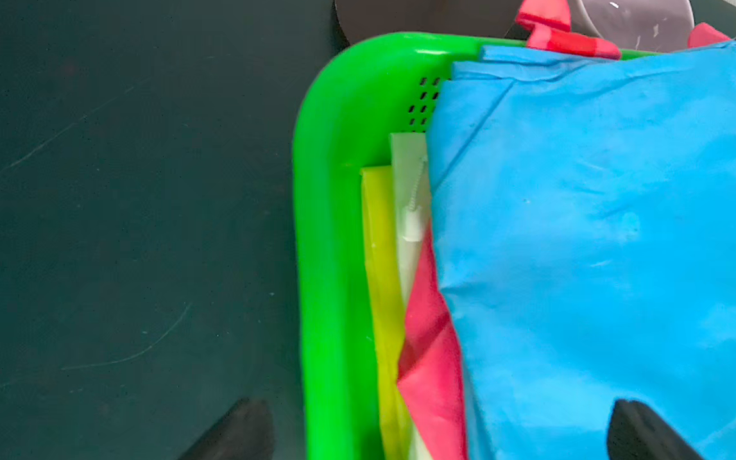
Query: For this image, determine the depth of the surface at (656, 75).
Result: 8.1 inches
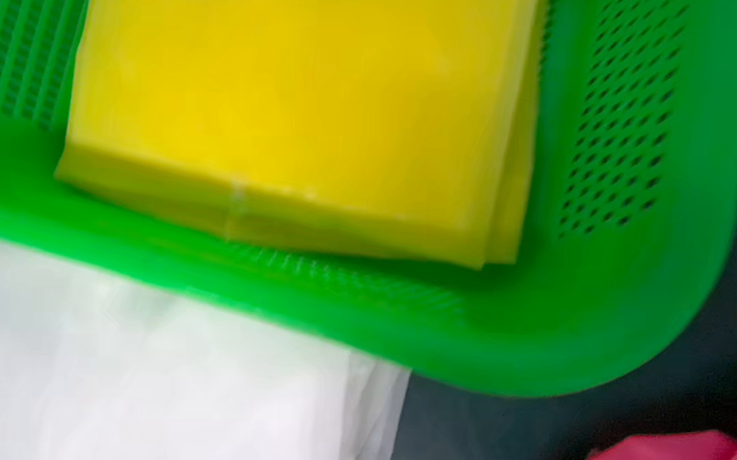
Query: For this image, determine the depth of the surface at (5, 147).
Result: 9.2 inches
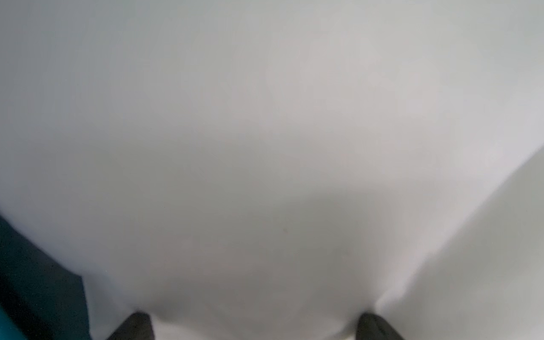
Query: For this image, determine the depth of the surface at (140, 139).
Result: 2.8 inches
